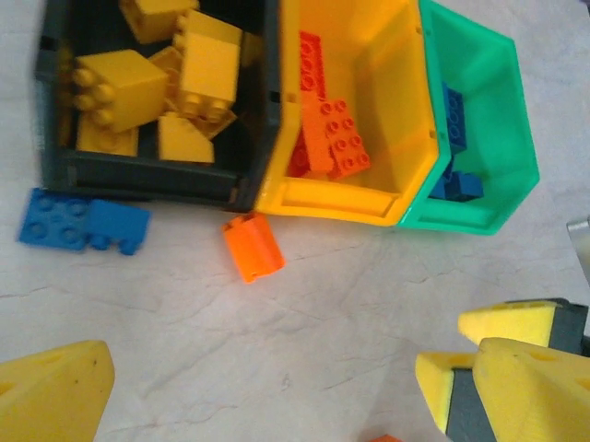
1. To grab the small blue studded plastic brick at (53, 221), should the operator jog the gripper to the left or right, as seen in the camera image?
left
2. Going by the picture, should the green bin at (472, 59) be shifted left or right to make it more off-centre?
right
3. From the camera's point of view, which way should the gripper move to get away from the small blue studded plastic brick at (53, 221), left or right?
right
